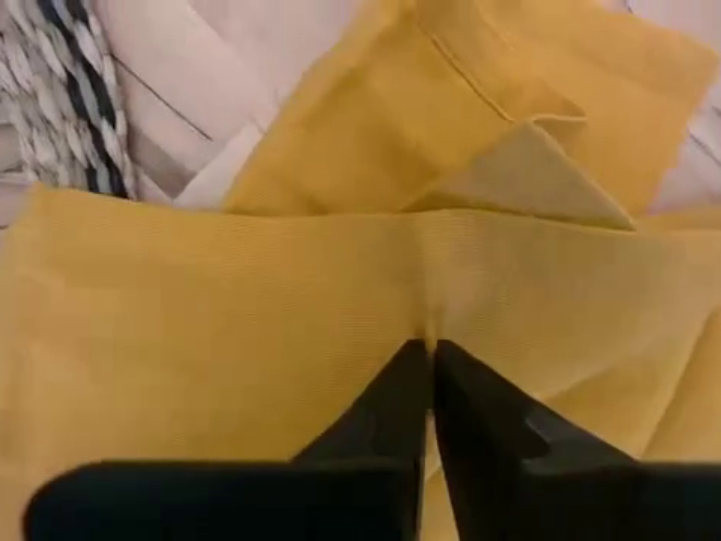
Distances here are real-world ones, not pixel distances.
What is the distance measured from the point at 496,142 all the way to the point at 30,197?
128mm

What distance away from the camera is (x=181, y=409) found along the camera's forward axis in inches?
5.37

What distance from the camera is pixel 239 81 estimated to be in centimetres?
14.0

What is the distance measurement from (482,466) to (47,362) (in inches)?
4.95

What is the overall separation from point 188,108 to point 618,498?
0.141 m

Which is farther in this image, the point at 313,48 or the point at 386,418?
the point at 313,48

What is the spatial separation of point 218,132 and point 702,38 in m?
0.139

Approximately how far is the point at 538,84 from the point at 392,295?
2.87 inches

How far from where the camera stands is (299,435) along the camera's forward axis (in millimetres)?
130

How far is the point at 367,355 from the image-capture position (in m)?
0.124

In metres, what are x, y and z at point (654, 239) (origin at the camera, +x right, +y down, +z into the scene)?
(0.074, -0.008, 0.119)

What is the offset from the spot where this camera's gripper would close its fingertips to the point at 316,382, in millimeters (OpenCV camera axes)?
(-26, 10, 20)

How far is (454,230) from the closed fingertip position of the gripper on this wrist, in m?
0.032

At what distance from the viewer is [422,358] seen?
0.306 ft

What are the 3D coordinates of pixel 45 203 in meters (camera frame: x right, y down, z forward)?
(-0.084, -0.018, 0.133)

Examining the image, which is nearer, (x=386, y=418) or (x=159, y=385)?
(x=386, y=418)

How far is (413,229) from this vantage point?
12.0 cm

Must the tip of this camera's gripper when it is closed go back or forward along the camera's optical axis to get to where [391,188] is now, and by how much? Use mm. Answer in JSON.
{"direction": "forward", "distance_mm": 30}

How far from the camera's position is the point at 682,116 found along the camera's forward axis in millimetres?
134

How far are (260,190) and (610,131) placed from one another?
10.1cm

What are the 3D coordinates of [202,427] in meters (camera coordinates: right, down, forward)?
(-0.044, 0.044, 0.136)

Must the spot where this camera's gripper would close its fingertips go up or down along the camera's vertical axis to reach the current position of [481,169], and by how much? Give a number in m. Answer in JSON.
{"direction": "up", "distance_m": 0.046}

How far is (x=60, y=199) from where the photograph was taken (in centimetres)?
13.3

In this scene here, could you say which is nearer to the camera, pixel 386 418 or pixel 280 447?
pixel 386 418

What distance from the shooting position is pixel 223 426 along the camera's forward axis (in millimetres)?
135
